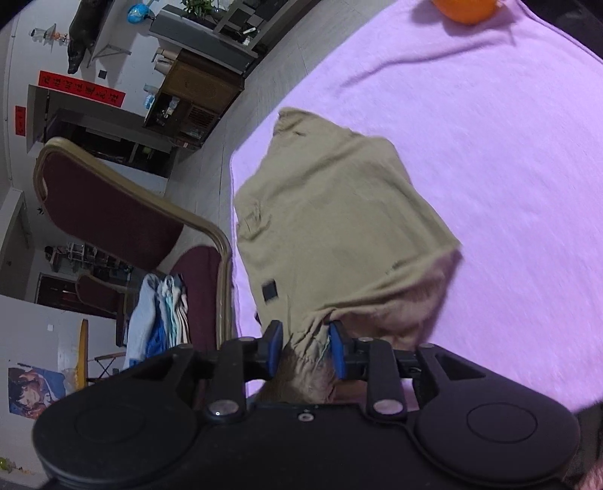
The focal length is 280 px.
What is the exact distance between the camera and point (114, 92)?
1879 millimetres

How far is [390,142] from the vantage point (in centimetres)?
30.1

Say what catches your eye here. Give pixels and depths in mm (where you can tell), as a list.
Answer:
- blanket [508, 169]: 199 mm
- orange ball [467, 8]
- maroon chair [112, 211]: 537 mm

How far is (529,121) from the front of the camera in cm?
18.1

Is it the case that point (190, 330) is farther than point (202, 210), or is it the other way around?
point (202, 210)

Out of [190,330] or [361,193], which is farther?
[190,330]

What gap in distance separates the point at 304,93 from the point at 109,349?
332.5 centimetres

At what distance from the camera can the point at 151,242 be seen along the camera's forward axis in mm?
636

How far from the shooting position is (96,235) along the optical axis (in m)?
0.62

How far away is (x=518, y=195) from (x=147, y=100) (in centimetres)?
298.0

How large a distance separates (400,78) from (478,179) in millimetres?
201

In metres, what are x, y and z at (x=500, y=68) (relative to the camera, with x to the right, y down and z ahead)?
(0.218, -0.218, 0.203)

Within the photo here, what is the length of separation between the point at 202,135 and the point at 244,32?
105.2cm

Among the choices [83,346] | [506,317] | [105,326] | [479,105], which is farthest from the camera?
[105,326]

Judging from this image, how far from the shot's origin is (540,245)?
171 mm

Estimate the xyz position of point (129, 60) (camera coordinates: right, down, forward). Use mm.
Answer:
(-1594, -1787, 1626)

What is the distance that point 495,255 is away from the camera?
0.664ft

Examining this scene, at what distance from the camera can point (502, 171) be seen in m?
0.20
